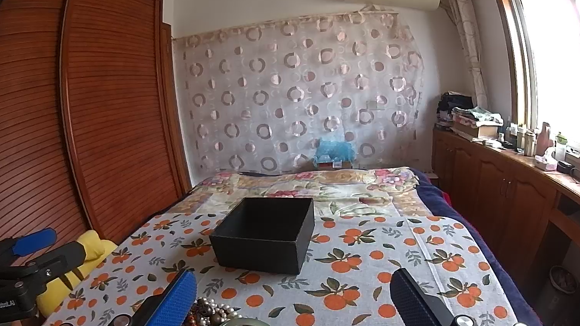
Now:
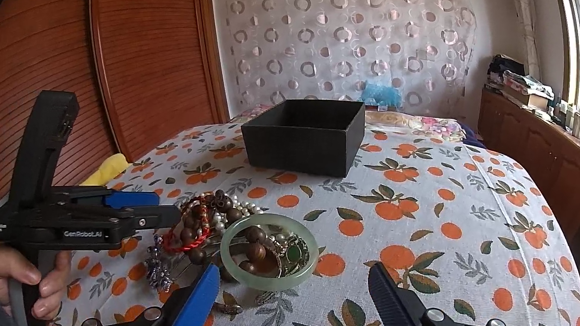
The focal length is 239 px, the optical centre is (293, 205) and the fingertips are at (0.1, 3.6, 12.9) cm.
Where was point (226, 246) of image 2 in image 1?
out of view
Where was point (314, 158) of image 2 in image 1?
[272, 261]
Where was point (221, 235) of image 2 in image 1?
out of view
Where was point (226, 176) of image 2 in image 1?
[200, 276]
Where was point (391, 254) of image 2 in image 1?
out of view
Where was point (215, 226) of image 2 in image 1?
out of view
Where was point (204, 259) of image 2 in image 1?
out of view
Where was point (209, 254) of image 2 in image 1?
out of view
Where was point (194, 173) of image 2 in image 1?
[172, 271]
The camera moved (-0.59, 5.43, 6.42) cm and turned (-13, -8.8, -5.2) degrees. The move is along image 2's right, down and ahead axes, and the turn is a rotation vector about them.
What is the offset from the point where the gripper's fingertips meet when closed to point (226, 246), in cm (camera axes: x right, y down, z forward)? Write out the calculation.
Match in image 1: out of view, so can't triangulate
Depth ≈ 16.1 cm
Right of the camera ≈ -4.7 cm
Down from the camera ≈ 2.9 cm
Offset = (right, down, depth) − fingertips = (-4.7, 2.9, 16.1) − (0.1, 3.6, 12.9) = (-4.8, -0.7, 3.2) cm
If I closed now, would that point be between the fingertips? no
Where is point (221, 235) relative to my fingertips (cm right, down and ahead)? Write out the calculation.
Match in image 1: out of view, so can't triangulate
Depth ≈ 19.4 cm
Right of the camera ≈ -6.1 cm
Down from the camera ≈ 2.5 cm
Offset = (right, down, depth) − fingertips = (-6.1, 2.5, 19.4) − (0.1, 3.6, 12.9) = (-6.2, -1.1, 6.5) cm
If I closed now, would that point be between the fingertips? no
